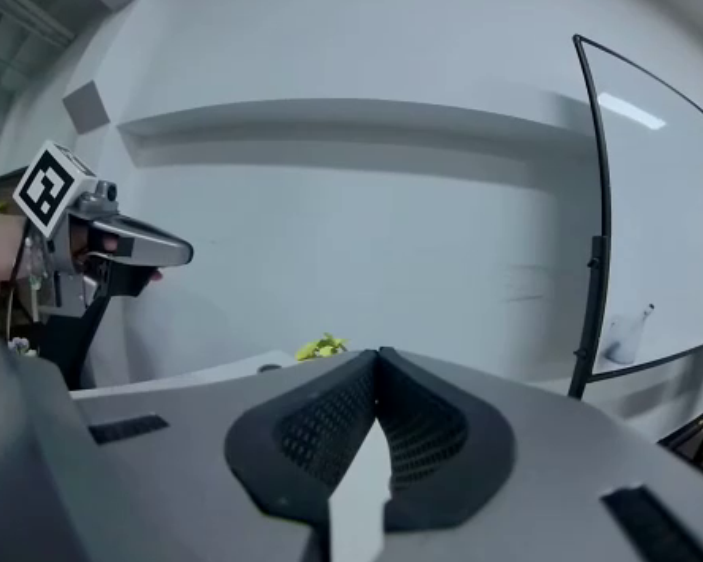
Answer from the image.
I want the one farther from the camera, point column 505, row 62 or point column 570, row 190.
=> Point column 570, row 190.
Which is at less depth: point column 203, row 133 or point column 572, row 94?
=> Point column 572, row 94.
Could you check which is nearer to the camera, point column 483, row 72 or point column 273, row 209?
=> Point column 483, row 72.
Estimate the true distance between point column 471, row 111 and point column 273, row 209. Measure in centimeters.
=> 67.6cm.
Straight-line distance, point column 505, row 62 to point column 203, row 133 (centimeters)?
=> 110.9cm.
Camera-to-point column 471, row 111 range (centimeters)?
=> 48.4cm.
